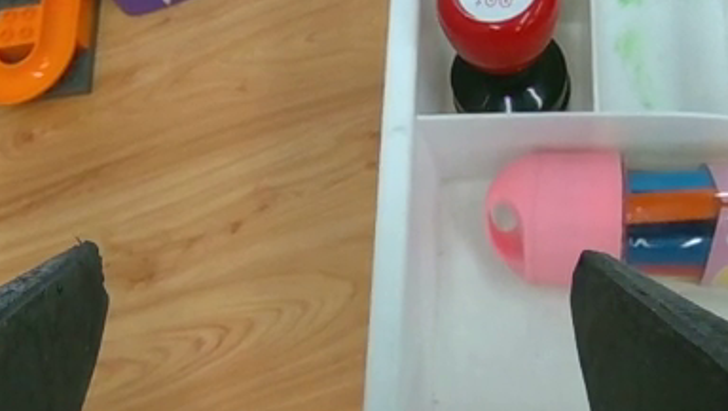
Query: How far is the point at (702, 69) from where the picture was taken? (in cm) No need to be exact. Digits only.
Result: 29
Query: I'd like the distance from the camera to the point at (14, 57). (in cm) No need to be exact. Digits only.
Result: 59
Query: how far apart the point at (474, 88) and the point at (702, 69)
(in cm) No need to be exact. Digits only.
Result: 9
